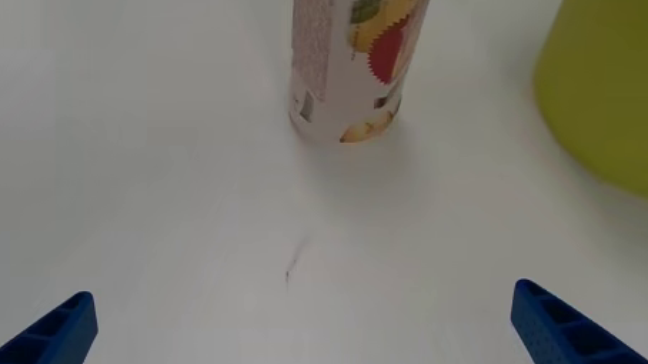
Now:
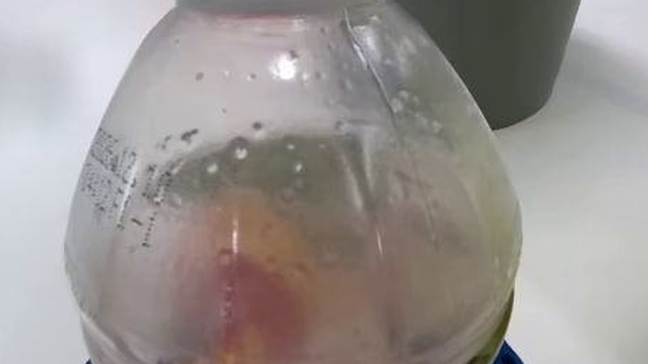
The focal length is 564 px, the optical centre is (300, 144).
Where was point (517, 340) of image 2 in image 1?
[442, 40]
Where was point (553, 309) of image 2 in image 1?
[469, 27]
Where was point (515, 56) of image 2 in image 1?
out of view
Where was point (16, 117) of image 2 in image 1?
out of view
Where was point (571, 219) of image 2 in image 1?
out of view
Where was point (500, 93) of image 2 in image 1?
out of view
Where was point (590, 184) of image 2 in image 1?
out of view
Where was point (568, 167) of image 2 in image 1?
out of view
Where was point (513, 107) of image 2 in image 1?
out of view
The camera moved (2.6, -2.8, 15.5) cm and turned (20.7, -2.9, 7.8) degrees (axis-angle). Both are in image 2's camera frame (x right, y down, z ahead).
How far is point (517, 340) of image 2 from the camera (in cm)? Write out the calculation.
Same point in image 1: (442, 40)
Lens distortion: small
Corrected for the turn = (442, 40) rotated by (-20.7, 2.9, -7.8) degrees = (470, 225)
Shift in y = 225 − 340 = -115 px
Pixels from centre = 225 − 144 = 81 px
Depth = (focal length × move down − pixels from centre × move ahead) ÷ shift = (564 × (-2.8) − 81 × 15.5) ÷ (-115) = (-1579.2 − 1255.5) ÷ (-115) = -2834.7 ÷ (-115) = 24.6 cm
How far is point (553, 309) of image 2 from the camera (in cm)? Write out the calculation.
Same point in image 1: (469, 27)
Lens distortion: small
Corrected for the turn = (469, 27) rotated by (-20.7, 2.9, -7.8) degrees = (494, 208)
Shift in y = 208 − 309 = -101 px
Pixels from centre = 208 − 144 = 64 px
Depth = (focal length × move down − pixels from centre × move ahead) ÷ shift = (564 × (-2.8) − 64 × 15.5) ÷ (-101) = (-1579.2 − 992) ÷ (-101) = -2571.2 ÷ (-101) = 25.5 cm
